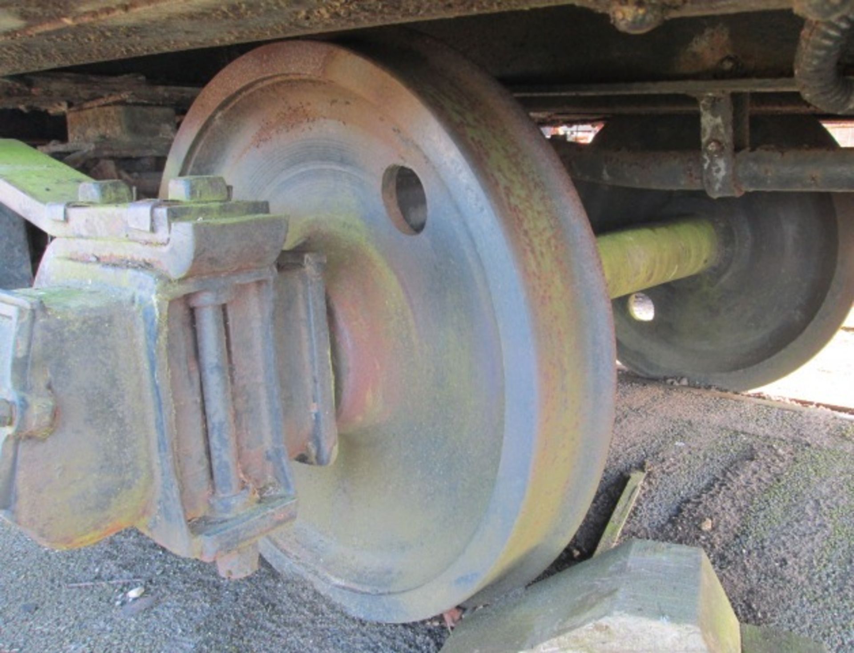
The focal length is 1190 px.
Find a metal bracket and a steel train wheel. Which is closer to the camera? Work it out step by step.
Metal bracket: at (718, 145), depth ≈ 229.2 cm
Steel train wheel: at (426, 316), depth ≈ 193.7 cm
Compare the depths: 193.7 < 229.2
Closer to the camera: steel train wheel
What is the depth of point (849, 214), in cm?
301.6
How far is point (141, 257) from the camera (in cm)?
170.7
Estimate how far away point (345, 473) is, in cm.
214.2
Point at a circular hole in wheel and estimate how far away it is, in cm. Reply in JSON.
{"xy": [405, 199], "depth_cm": 207.1}
